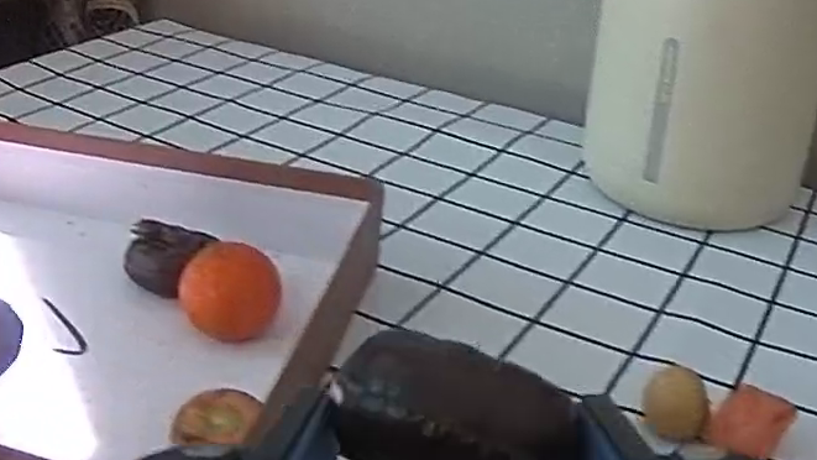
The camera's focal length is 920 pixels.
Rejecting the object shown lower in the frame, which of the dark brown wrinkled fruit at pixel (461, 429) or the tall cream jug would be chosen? the tall cream jug
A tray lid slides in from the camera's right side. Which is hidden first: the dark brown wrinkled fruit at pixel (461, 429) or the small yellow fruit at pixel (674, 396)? the small yellow fruit
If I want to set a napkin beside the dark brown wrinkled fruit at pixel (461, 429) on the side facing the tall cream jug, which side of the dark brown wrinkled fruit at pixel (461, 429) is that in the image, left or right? right
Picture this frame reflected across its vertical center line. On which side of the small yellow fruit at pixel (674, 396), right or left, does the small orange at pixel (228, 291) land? right
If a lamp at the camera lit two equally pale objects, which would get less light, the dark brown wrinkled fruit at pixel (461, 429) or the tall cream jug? the tall cream jug
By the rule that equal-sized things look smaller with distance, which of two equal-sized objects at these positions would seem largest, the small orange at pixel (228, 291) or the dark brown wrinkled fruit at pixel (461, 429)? the dark brown wrinkled fruit
